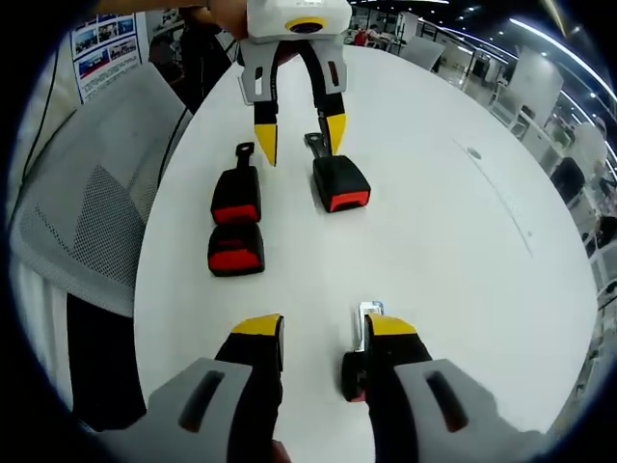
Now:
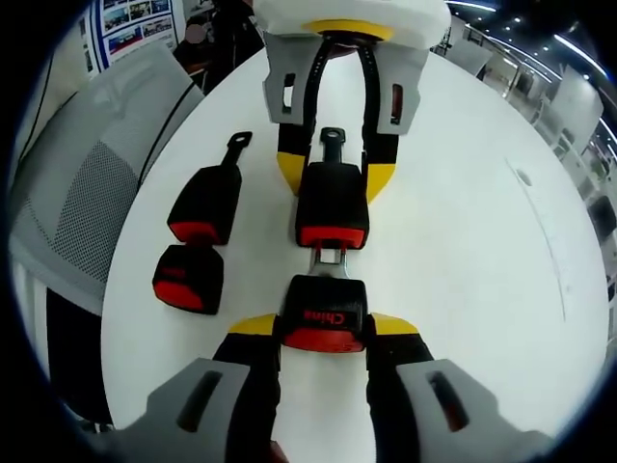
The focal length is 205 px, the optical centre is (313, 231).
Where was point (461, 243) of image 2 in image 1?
[426, 203]
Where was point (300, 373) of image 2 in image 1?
[337, 301]
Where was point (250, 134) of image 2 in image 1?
[252, 142]
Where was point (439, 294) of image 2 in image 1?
[417, 236]
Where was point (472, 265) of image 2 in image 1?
[438, 216]
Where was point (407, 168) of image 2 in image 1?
[378, 156]
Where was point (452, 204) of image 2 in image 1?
[415, 177]
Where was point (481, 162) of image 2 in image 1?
[436, 145]
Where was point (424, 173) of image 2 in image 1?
[391, 158]
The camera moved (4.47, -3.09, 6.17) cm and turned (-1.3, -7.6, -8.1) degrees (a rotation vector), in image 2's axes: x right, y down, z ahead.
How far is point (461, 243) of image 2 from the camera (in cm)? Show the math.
Match in image 1: (426, 203)
Lens distortion: too large to triangulate
Depth ~ 15.9 cm
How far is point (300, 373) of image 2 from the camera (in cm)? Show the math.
Match in image 1: (337, 301)
Lens distortion: too large to triangulate
Depth ~ 11.2 cm
